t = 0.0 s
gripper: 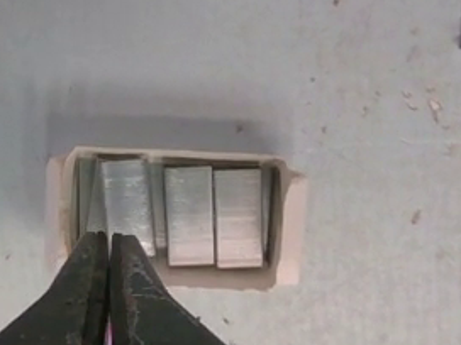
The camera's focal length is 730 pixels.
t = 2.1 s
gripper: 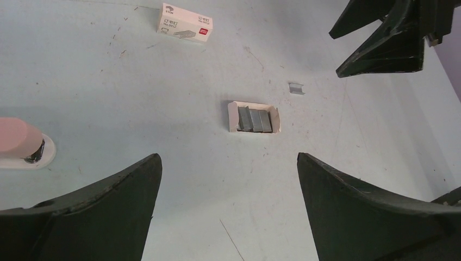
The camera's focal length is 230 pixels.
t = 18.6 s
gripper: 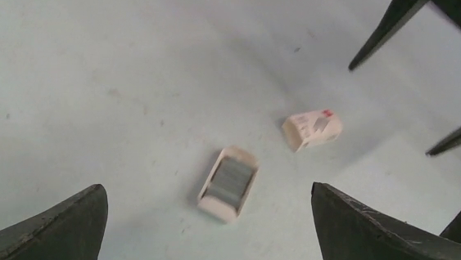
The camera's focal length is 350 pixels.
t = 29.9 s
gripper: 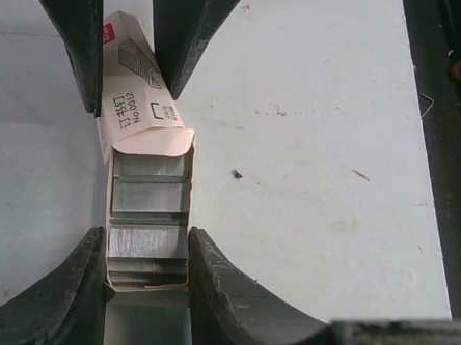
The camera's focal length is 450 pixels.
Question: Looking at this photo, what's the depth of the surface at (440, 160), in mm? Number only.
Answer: 204

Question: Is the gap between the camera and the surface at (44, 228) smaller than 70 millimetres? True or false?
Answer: false

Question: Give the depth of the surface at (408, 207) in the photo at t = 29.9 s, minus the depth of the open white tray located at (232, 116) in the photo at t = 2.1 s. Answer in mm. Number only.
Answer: -79

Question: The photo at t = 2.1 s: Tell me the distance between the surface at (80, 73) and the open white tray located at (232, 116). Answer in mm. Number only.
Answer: 148

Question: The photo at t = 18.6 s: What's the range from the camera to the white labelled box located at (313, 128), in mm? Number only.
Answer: 337

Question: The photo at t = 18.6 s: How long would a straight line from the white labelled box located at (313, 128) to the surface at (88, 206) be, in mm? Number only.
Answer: 251

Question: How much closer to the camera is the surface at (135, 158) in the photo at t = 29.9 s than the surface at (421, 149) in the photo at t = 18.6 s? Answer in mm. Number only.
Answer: 254

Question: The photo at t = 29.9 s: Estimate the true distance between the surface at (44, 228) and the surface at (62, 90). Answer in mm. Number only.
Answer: 61

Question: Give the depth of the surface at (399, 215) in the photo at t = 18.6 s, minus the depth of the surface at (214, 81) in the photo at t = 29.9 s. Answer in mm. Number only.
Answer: 142

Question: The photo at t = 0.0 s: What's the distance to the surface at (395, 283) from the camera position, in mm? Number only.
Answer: 208

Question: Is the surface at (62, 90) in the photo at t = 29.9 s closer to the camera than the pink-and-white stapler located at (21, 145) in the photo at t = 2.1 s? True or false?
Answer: false

